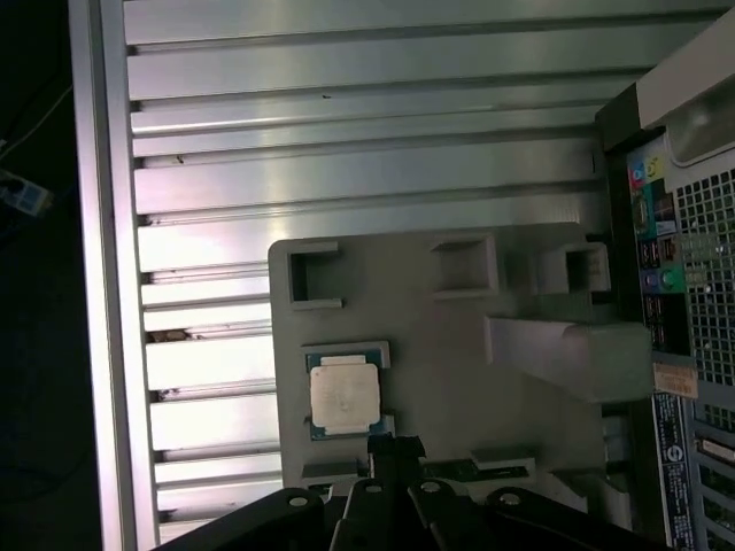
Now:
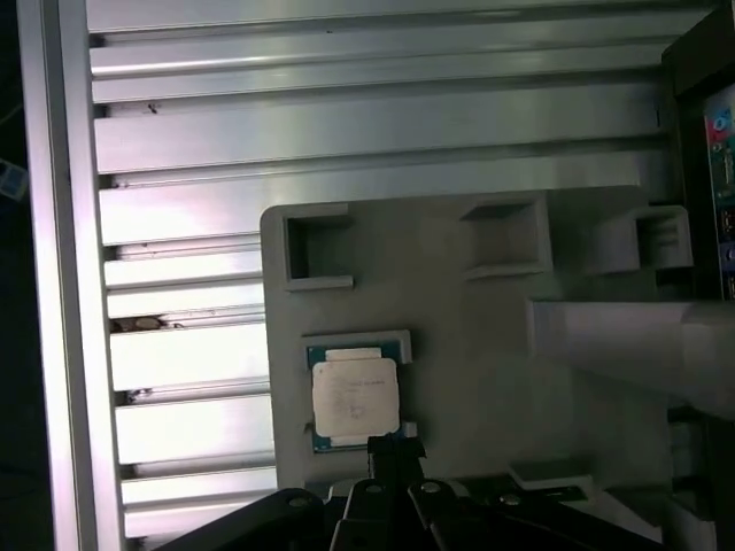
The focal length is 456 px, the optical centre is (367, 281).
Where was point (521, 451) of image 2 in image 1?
[481, 440]
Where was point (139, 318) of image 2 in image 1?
[169, 331]
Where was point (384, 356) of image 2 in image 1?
[367, 362]
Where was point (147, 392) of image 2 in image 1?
[175, 391]
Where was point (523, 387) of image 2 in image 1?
[481, 387]
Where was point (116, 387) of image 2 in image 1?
[150, 387]
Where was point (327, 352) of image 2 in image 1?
[322, 359]
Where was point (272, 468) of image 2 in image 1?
[278, 454]
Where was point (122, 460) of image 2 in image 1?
[155, 447]
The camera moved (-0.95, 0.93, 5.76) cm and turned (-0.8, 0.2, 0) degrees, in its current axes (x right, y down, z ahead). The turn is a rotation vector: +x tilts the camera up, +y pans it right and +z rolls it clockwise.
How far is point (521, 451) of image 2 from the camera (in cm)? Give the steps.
In image 1: (481, 440)
Lens distortion: small
With the camera's turn undone = (481, 440) rotated by (0.8, -0.2, 0) degrees = (479, 433)
Parallax in x = 479 − 521 = -42 px
Pixels from centre = 479 − 367 = 112 px
Depth = (focal length × move right − pixels from centre × move ahead) / parallax = (456 × (-0.95) − 112 × 5.76) / (-42) = (-433.2 − 645.12) / (-42) = -1078.32 / (-42) = 25.7 cm
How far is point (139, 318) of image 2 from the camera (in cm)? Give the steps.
In image 1: (169, 331)
Lens distortion: small
With the camera's turn undone = (169, 331) rotated by (0.8, -0.2, 0) degrees = (167, 325)
Parallax in x = 167 − 139 = 28 px
Pixels from centre = 167 − 367 = -200 px
Depth = (focal length × move right − pixels from centre × move ahead) / parallax = (456 × (-0.95) − (-200) × 5.76) / 28 = (-433.2 − (-1152)) / 28 = 718.8 / 28 = 25.7 cm
